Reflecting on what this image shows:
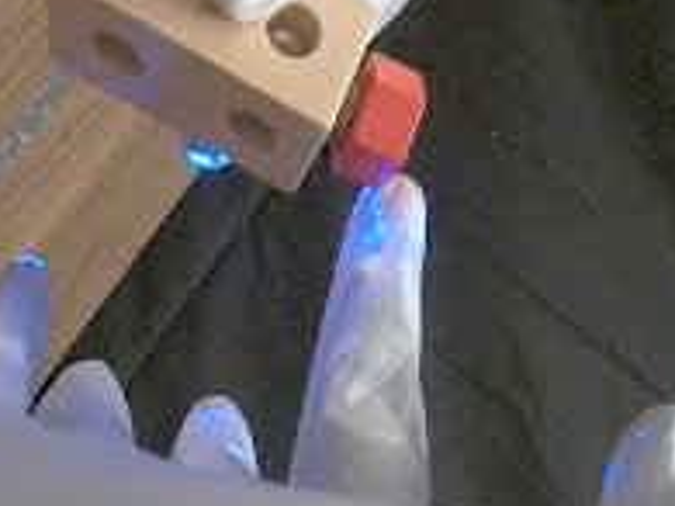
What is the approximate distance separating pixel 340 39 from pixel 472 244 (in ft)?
1.72

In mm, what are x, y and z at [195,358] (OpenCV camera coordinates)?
(-112, 78, 592)

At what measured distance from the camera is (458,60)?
72.8 cm

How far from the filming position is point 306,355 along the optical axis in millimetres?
611

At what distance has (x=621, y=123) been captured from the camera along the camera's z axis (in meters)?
0.74

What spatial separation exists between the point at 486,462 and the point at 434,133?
0.27 meters

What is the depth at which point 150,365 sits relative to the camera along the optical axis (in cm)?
58.3

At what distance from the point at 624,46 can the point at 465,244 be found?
25.1cm

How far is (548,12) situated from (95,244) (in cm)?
48.1

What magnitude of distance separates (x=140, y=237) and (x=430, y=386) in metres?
0.25

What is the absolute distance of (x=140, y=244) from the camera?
59.1 cm

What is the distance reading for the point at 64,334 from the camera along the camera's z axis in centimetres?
54.0

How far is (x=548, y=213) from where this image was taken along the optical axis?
69.7cm

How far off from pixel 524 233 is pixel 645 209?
118 mm

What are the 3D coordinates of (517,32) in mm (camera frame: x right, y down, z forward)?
(162, -182, 748)

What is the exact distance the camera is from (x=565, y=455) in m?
0.63

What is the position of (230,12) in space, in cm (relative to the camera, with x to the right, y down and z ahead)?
(-2.1, -4.2, 15.4)

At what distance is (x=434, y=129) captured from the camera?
700 millimetres
